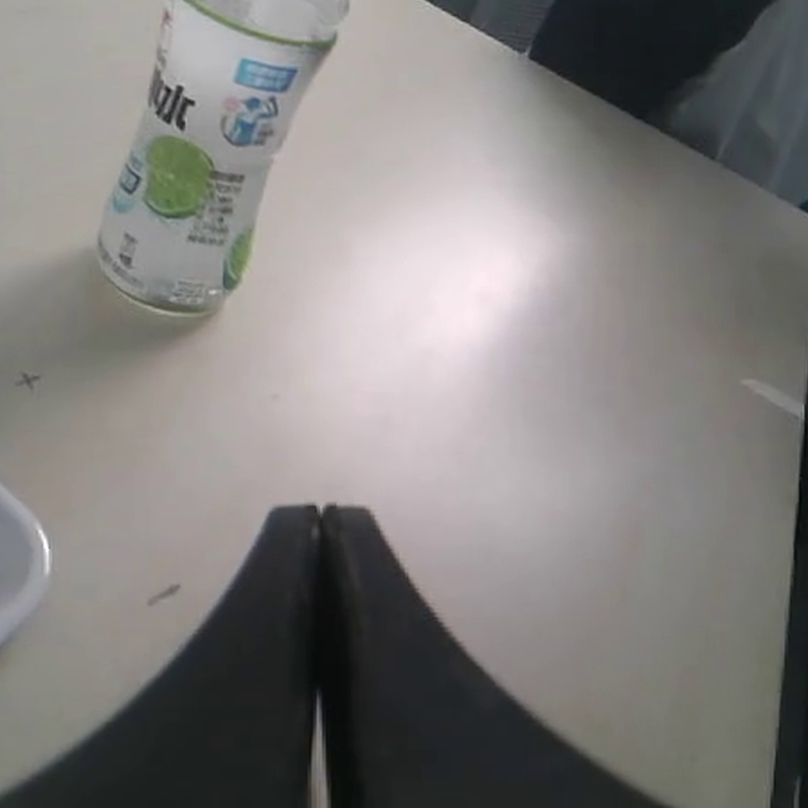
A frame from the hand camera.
The lime seen at column 180, row 168 has a width of 2.5 cm.
In camera coordinates, the lime seen at column 180, row 168 has a depth of 35.5 cm.
